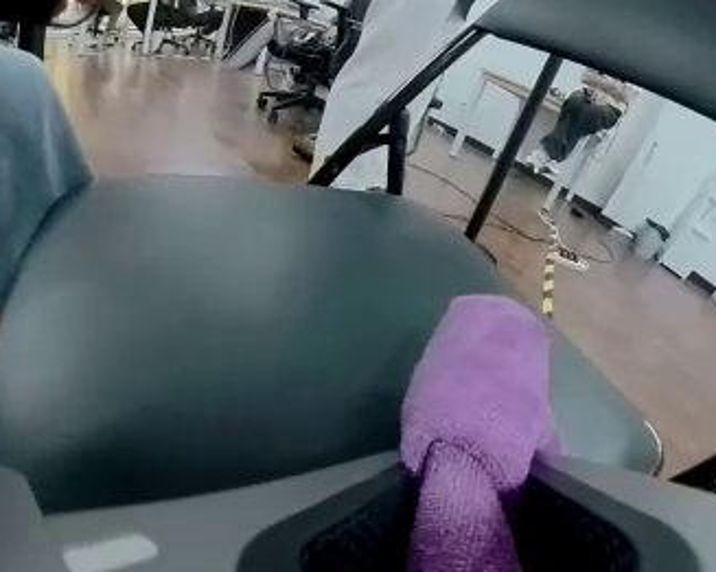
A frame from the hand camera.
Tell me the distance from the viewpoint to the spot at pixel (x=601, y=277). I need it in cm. 139.5 cm
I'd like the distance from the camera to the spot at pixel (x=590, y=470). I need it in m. 0.065 m
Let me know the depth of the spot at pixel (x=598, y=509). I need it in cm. 4.9 cm
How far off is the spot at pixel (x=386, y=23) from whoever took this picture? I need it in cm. 84.8 cm
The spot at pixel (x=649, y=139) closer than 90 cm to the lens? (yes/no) no
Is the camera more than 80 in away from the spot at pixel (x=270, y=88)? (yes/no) yes
